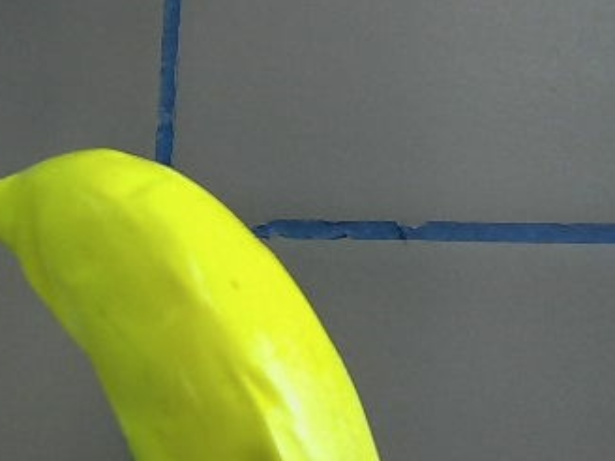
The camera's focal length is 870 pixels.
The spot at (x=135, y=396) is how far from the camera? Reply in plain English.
Estimated at 13.7 cm.
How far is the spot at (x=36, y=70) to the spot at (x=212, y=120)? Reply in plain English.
My estimate is 11.1 cm.
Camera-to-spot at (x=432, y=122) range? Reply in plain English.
45.5 cm from the camera.
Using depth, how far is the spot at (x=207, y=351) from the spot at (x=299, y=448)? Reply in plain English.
Roughly 2.0 cm in a straight line.
